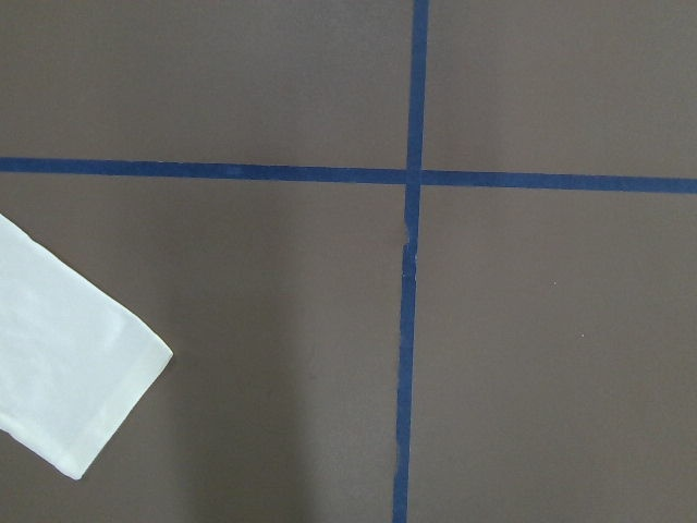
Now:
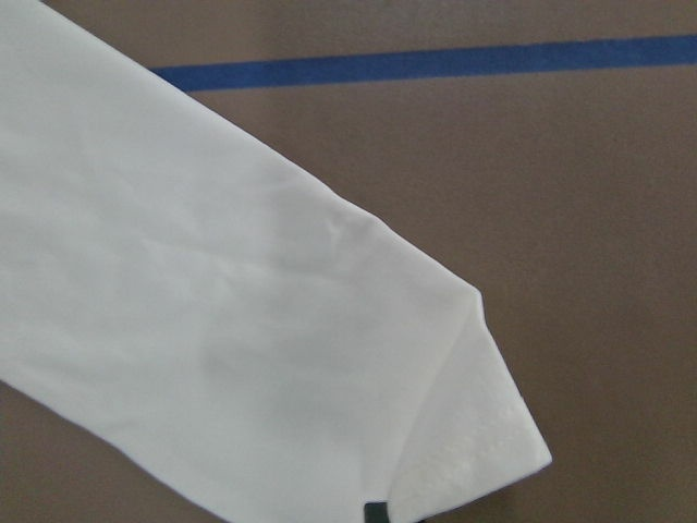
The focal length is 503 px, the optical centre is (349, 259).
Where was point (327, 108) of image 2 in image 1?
[9, 174]
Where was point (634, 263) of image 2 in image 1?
[173, 268]
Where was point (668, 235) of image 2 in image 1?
[190, 254]
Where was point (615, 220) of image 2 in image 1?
[164, 245]
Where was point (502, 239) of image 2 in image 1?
[106, 253]
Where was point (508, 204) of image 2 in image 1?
[109, 234]
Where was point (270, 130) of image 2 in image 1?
out of view
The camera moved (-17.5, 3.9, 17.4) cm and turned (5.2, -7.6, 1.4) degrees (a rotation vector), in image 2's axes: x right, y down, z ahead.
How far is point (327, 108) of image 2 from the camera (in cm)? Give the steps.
Same point in image 1: (9, 174)
Lens distortion: small
Without the rotation = (9, 174) rotated by (-5.2, 7.6, -1.4) degrees = (100, 232)
Disparity in x = 100 - 327 = -227 px
Pixels from centre = 100 - 349 = -249 px
Depth = (focal length * move right - pixels from centre * move ahead) / disparity = (503 * (-17.5) - (-249) * 17.4) / (-227) = (-8802.5 - (-4332.6)) / (-227) = -4469.9 / (-227) = 19.7 cm
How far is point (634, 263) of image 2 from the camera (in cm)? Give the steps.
Same point in image 1: (173, 268)
Lens distortion: small
Without the rotation = (173, 268) rotated by (-5.2, 7.6, -1.4) degrees = (245, 316)
Disparity in x = 245 - 634 = -389 px
Pixels from centre = 245 - 349 = -104 px
Depth = (focal length * move right - pixels from centre * move ahead) / disparity = (503 * (-17.5) - (-104) * 17.4) / (-389) = (-8802.5 - (-1809.6)) / (-389) = -6992.9 / (-389) = 18.0 cm
